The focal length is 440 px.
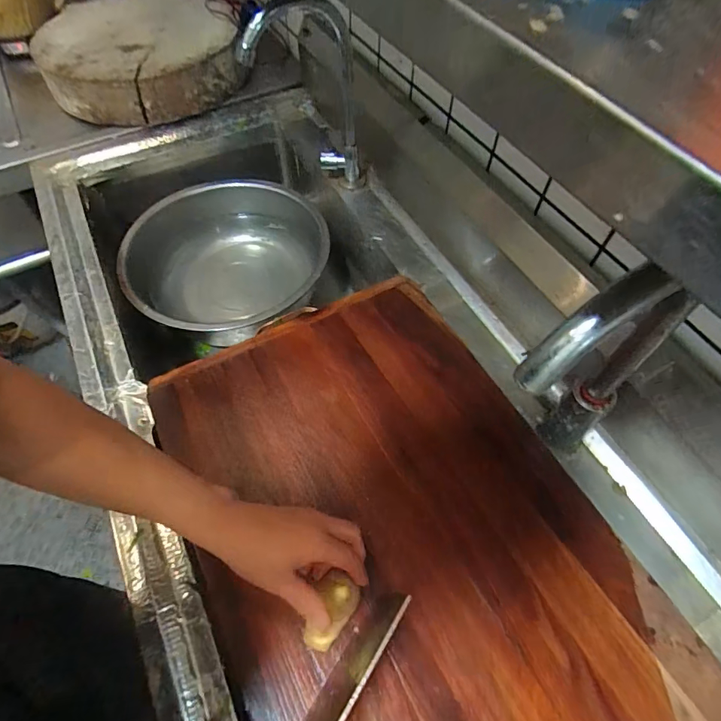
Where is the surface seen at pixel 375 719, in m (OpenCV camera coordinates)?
(0.013, 0.312, 0.378)

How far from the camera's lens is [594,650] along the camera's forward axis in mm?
397

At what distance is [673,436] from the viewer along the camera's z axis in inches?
18.98

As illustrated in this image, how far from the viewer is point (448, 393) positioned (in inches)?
21.64

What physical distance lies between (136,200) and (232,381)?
0.50m

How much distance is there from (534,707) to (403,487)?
0.715 ft

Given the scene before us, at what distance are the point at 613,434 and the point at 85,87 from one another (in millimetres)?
993

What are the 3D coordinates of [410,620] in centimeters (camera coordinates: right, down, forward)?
(4.8, 24.9, 41.7)

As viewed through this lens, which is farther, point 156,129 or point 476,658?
point 156,129

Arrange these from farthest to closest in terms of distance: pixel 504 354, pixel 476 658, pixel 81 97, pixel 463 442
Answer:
pixel 81 97 > pixel 504 354 > pixel 463 442 > pixel 476 658

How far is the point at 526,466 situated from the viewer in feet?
1.62

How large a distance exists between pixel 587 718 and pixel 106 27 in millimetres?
1249

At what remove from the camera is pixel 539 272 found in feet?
1.78

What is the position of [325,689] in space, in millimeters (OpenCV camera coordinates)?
(-31, 287, 380)

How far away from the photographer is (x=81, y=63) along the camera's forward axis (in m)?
0.76

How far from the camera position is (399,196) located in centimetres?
76.8

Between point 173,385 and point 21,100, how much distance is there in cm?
91.7

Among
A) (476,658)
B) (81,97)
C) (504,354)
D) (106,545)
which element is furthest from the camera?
(106,545)

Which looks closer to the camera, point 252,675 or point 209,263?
point 252,675

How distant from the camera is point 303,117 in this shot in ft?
2.97

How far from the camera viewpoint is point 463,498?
0.48m

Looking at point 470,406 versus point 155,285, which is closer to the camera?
point 470,406

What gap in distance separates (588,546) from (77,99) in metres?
1.05
